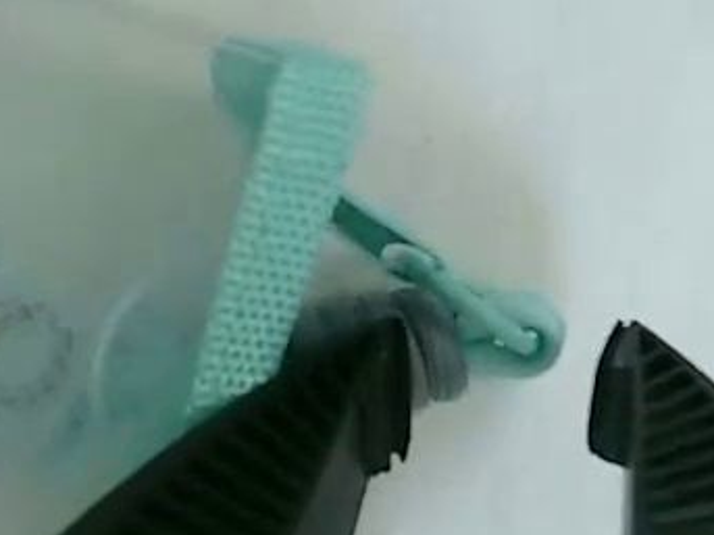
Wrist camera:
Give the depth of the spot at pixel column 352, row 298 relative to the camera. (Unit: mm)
~142 mm
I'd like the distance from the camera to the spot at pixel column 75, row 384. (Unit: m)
~0.140 m
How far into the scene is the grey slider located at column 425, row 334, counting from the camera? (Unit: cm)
~13.5 cm
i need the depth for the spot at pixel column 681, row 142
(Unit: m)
~0.145 m
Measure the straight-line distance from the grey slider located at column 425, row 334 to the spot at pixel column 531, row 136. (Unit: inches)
~1.4 in
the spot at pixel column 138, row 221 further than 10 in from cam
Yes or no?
no
